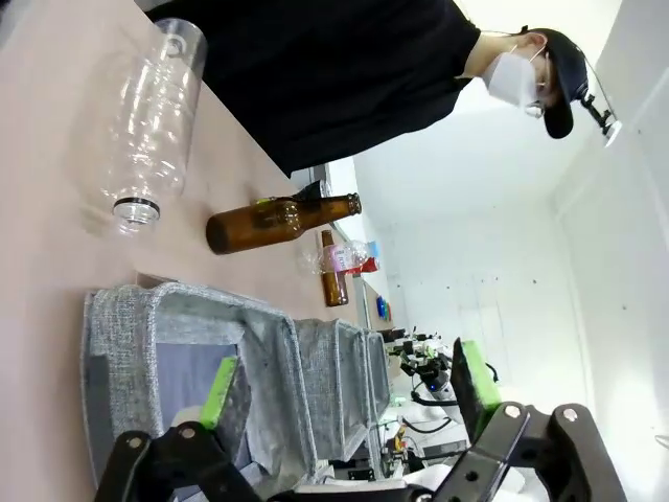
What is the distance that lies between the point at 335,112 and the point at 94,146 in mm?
508

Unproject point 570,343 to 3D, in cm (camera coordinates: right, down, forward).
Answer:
(240.9, 88.6, 329.1)

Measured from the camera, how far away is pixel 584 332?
319.0cm

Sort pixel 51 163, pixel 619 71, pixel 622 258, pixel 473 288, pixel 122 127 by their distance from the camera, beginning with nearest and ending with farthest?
pixel 51 163 → pixel 122 127 → pixel 619 71 → pixel 622 258 → pixel 473 288

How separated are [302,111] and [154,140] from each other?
1.374 ft

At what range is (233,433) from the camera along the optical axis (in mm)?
119

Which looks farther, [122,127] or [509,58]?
[509,58]

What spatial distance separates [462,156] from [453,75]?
2.378 meters

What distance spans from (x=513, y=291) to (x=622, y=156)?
6.164ft

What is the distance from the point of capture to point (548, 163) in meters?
2.952

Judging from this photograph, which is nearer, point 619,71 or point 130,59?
point 130,59

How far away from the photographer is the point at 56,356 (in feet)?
0.697

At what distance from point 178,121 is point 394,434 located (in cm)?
205.9

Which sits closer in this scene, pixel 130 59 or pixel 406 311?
pixel 130 59

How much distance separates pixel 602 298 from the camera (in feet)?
9.092

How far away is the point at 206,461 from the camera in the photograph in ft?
0.288

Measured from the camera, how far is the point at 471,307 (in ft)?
12.266

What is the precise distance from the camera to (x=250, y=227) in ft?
1.463

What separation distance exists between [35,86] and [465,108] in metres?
2.557

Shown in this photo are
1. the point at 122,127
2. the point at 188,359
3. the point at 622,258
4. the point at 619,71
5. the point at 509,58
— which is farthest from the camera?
the point at 622,258

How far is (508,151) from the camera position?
2814mm

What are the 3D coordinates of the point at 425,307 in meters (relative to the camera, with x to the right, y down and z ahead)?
(0.961, 0.537, 3.881)

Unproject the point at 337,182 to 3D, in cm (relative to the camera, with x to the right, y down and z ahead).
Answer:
(1.0, -27.7, 140.0)
